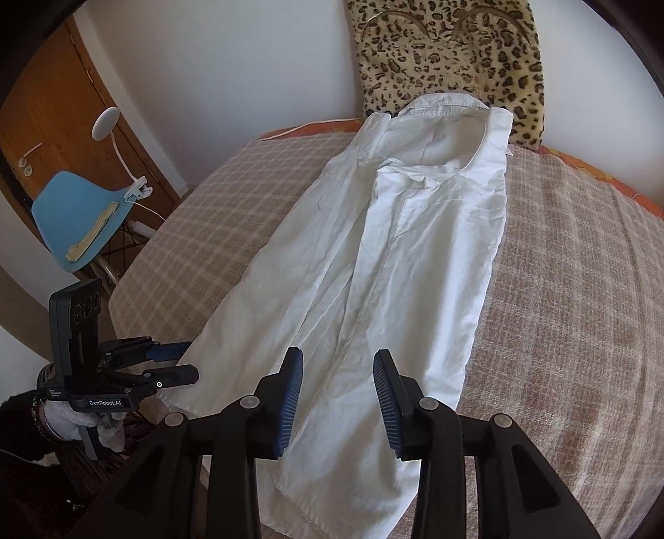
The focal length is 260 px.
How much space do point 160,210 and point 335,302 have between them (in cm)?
174.9

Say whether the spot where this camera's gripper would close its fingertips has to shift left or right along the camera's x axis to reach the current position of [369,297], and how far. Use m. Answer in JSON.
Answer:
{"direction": "right", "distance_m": 0.027}

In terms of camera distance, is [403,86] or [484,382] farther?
[403,86]

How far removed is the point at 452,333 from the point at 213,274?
0.28 metres

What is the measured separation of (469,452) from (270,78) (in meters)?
0.86

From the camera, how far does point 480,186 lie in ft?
0.78

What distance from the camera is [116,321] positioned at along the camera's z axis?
336 millimetres

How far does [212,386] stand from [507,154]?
48.2 centimetres

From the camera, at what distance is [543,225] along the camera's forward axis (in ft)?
0.68

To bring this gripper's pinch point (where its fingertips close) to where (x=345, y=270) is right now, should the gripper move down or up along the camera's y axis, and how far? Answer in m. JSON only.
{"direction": "up", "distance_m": 0.052}

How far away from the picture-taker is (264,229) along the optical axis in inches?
12.71

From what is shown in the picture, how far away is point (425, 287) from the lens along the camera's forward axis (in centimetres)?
20.1

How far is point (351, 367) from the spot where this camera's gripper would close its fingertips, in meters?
0.06

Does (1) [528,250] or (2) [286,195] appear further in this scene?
(2) [286,195]

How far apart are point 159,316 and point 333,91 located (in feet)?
2.10

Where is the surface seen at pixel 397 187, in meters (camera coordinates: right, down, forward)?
(0.065, -0.106, 0.249)

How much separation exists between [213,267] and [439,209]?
0.28m

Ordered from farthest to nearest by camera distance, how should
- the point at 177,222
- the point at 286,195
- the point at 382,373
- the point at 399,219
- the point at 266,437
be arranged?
the point at 177,222 → the point at 286,195 → the point at 399,219 → the point at 382,373 → the point at 266,437

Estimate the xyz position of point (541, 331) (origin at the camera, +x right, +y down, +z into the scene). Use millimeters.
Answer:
(166, 35, 155)

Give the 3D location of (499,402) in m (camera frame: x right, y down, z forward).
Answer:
(0.115, 0.080, 0.139)

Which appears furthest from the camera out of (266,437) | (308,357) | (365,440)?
(308,357)

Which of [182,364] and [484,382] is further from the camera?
[182,364]

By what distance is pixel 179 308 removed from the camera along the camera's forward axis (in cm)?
29.1

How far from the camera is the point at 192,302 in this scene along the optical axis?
28.8cm

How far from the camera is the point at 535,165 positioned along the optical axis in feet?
0.86

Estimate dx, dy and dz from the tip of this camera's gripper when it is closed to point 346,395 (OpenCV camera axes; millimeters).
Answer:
(7, 39, 42)

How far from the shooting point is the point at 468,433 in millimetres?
66
